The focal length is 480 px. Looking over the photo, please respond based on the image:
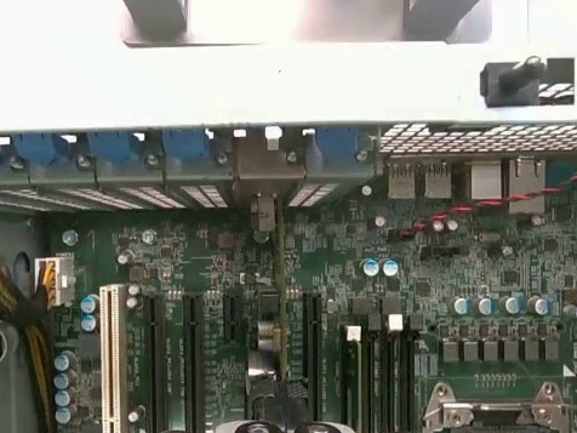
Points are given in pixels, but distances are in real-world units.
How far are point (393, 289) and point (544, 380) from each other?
0.093m

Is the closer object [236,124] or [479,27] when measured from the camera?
[236,124]

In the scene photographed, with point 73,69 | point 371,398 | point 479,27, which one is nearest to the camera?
point 73,69

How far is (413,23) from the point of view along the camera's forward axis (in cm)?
27.6

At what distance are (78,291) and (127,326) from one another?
0.105 feet

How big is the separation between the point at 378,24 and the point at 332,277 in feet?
0.467

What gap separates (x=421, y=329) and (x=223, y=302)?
97mm

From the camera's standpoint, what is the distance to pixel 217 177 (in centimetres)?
14.1

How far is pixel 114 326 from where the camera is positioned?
0.747 feet

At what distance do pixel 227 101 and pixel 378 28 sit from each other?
0.203 m

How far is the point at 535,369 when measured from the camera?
0.253 metres

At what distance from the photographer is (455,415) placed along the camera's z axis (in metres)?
0.243

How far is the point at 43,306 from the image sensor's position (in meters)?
0.193

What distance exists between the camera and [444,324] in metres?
0.251

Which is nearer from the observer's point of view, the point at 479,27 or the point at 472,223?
the point at 472,223

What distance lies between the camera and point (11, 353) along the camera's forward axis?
20.5cm

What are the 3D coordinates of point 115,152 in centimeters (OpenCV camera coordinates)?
(-4.7, -1.8, 12.8)

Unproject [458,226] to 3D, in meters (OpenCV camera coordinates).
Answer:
(0.087, 0.006, 0.254)

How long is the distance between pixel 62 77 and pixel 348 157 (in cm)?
8.0

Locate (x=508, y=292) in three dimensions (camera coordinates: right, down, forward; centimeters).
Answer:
(11.4, 4.0, 25.5)

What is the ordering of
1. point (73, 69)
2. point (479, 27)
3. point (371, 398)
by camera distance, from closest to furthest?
point (73, 69)
point (371, 398)
point (479, 27)

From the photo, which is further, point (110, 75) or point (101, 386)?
point (101, 386)

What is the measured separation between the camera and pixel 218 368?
0.242m
